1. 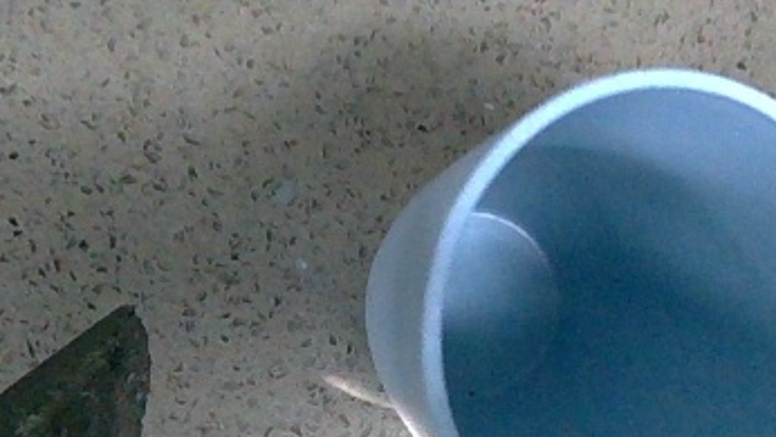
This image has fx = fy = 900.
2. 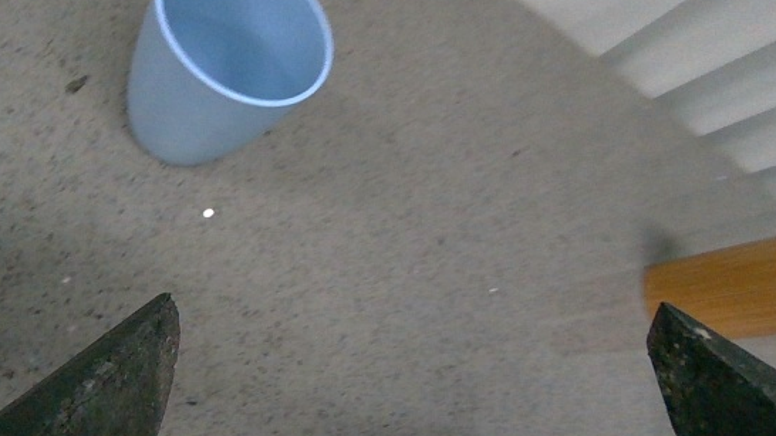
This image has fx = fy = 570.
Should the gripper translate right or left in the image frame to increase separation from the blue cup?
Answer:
Right.
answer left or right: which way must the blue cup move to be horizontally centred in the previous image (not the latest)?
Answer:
Left.
